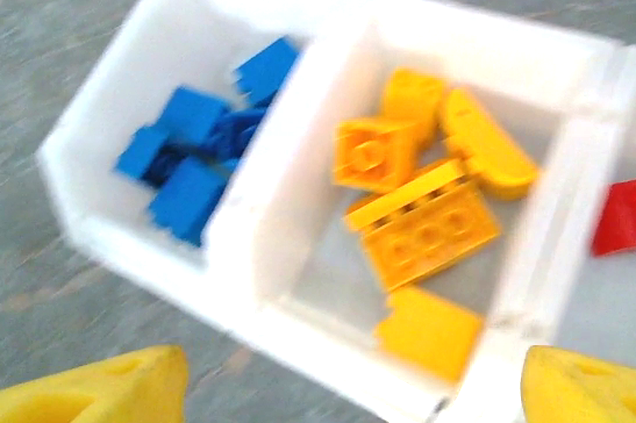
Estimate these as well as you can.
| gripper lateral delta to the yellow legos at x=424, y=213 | Right by 1.4 inches |
